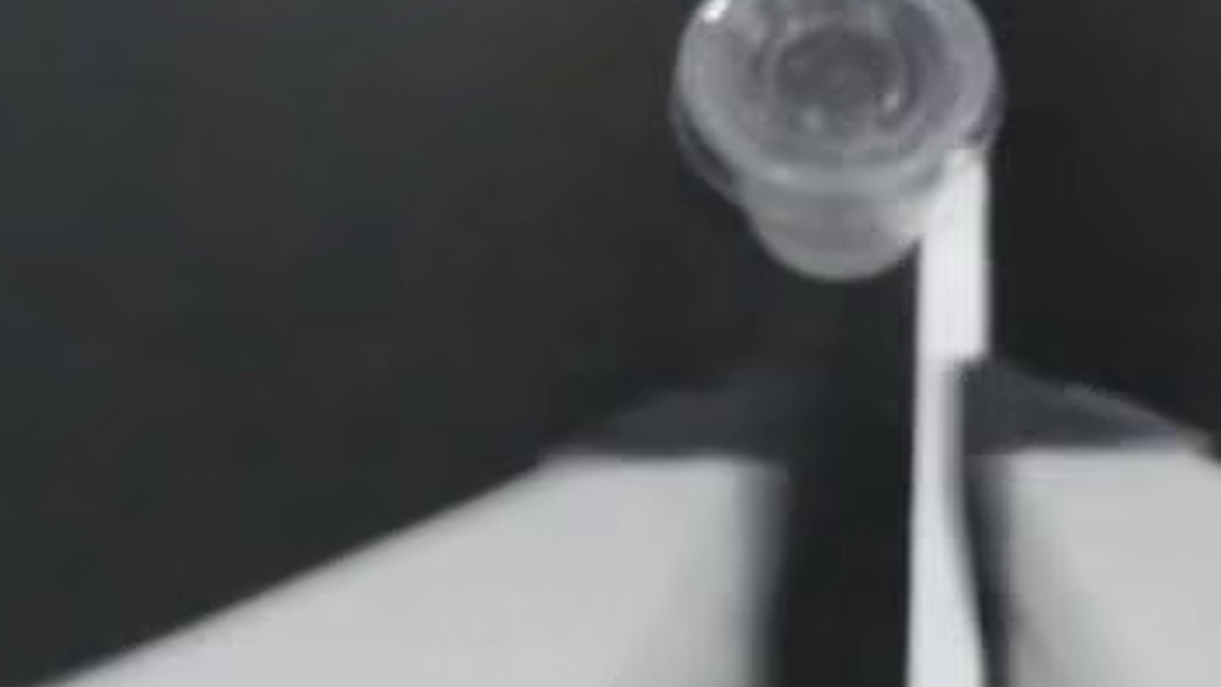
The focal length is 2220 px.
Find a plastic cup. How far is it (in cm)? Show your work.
Pixel: (837, 91)
Edges: (700, 2), (949, 180)
Span in pixels = √((949 − 700)² + (180 − 2)²) = 306 px
Physical span ≈ 4.0 cm
Depth = focal length × physical span ÷ span in pixels = 2220 × 4.0 ÷ 306 = 29.0 cm
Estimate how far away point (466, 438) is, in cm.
30.1
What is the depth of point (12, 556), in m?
0.291
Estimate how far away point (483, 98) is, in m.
0.333
